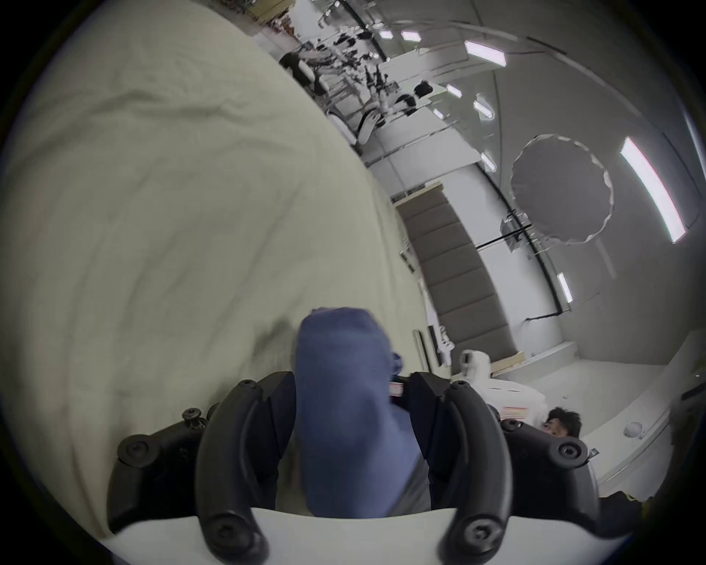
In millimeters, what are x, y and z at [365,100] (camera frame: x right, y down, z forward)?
(201, -2980, 2549)

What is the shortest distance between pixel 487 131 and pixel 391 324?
31.634 feet

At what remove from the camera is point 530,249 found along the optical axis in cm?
514.1

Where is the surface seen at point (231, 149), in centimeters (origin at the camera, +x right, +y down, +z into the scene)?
(-12.2, -13.5, 15.9)

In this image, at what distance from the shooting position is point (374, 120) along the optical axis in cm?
203.3

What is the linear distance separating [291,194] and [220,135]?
0.112m

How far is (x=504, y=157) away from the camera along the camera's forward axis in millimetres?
5962

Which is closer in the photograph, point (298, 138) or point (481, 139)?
point (298, 138)

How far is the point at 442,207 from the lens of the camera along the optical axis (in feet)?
3.844

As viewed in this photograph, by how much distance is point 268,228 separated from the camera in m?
0.177

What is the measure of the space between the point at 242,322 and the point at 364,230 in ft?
1.253

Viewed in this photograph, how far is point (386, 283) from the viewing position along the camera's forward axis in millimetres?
446

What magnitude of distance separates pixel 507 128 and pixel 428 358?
868.3 centimetres

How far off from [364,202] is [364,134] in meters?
2.316

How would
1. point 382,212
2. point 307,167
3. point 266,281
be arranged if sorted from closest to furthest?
point 266,281, point 307,167, point 382,212

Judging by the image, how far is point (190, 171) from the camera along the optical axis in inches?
4.37

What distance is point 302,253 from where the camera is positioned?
21.0 cm

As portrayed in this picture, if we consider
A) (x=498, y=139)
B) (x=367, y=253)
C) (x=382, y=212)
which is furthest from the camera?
(x=498, y=139)

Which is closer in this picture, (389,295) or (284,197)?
(284,197)

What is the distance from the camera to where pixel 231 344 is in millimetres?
107

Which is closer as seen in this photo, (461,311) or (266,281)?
(266,281)

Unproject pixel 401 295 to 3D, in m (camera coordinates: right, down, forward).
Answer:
(0.122, 0.029, 0.523)

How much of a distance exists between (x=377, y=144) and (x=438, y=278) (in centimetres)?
342.2
